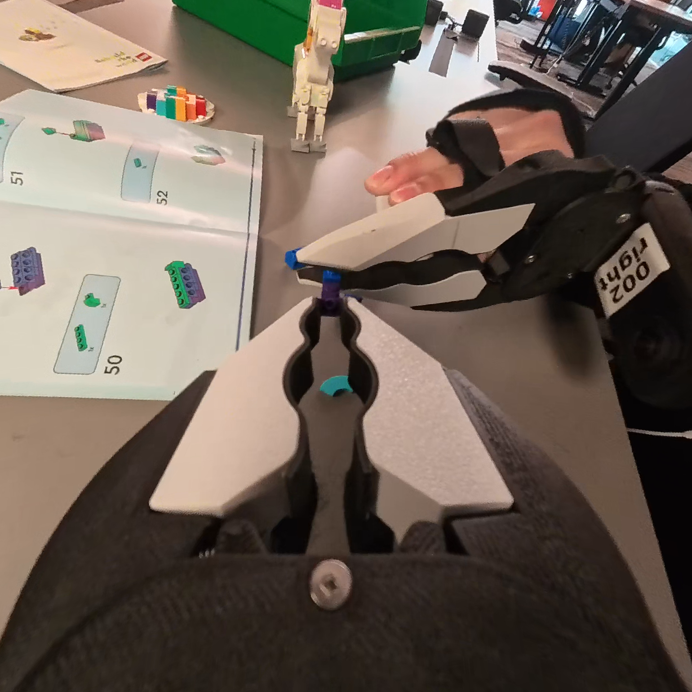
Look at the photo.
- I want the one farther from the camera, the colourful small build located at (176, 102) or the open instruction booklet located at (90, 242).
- the colourful small build
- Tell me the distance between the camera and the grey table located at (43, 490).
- 5.4in
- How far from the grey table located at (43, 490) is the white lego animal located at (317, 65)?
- 13.2in
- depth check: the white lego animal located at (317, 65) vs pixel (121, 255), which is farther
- the white lego animal located at (317, 65)
